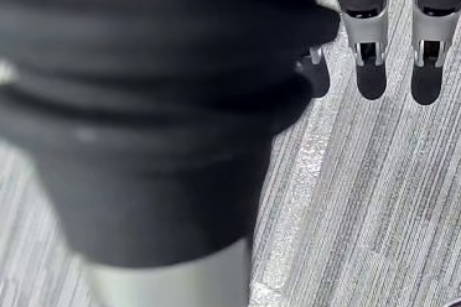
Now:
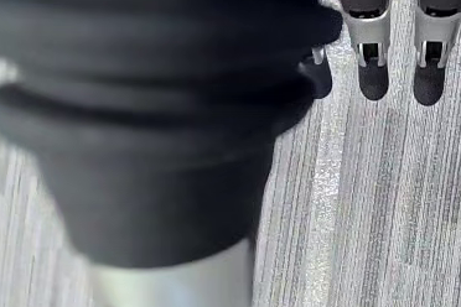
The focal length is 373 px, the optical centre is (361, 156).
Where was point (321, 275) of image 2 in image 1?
[287, 248]
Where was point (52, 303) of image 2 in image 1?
[13, 230]
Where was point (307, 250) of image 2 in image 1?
[279, 221]
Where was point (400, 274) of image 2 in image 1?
[365, 260]
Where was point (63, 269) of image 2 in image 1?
[30, 197]
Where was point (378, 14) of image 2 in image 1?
on the gripper
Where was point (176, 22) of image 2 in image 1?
on the gripper
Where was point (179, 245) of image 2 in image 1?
on the gripper
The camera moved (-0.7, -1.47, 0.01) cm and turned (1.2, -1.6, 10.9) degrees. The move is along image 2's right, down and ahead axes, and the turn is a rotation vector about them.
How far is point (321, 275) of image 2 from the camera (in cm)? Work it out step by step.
In image 1: (287, 248)
Lens distortion: small
With the camera's turn undone = (287, 248) rotated by (-1.2, 1.6, -10.9) degrees = (317, 267)
Parallax in y = 267 − 275 = -8 px, too small to triangulate
Depth ≈ 67.7 cm
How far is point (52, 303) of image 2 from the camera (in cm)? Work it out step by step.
In image 1: (13, 230)
Lens distortion: small
With the camera's turn undone = (13, 230) rotated by (-1.2, 1.6, -10.9) degrees = (50, 299)
Parallax in y = 299 − 303 = -4 px, too small to triangulate
Depth ≈ 107.1 cm
